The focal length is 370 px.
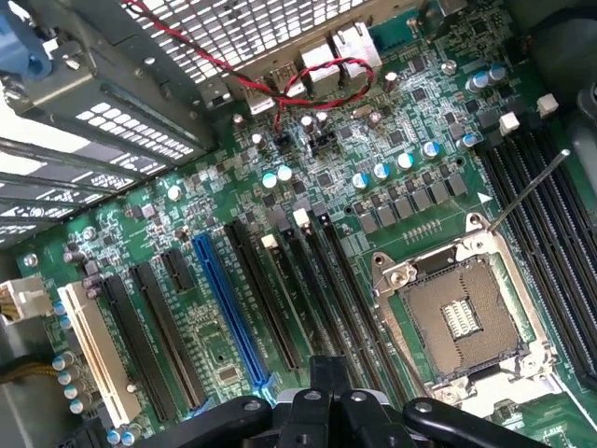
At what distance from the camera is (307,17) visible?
161 mm

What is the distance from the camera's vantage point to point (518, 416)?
202 mm

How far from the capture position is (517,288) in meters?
0.200

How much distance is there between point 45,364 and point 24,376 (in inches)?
0.45

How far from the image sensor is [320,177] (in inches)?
8.22

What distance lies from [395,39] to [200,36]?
11.0cm

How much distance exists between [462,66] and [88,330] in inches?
10.12

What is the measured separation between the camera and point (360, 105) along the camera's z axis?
0.207 meters

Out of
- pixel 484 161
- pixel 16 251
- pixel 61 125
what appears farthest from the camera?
pixel 16 251

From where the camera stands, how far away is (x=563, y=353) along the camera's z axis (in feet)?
0.655

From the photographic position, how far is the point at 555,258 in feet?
0.642

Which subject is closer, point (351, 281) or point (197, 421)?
point (197, 421)

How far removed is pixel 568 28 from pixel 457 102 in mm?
55

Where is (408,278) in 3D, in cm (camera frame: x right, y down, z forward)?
(6.0, 2.7, 20.1)

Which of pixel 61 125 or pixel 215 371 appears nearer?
pixel 61 125

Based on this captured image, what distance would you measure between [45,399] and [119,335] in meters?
0.060

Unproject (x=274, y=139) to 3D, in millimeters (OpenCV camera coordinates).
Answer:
(-12, -47, 193)

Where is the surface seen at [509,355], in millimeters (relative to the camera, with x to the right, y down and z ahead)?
(116, 69, 198)

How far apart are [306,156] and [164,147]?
0.077 m

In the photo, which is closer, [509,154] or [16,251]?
[509,154]

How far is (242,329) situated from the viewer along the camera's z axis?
8.04 inches

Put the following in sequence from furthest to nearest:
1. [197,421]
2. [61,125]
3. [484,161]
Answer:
1. [484,161]
2. [61,125]
3. [197,421]

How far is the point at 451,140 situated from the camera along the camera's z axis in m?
0.203
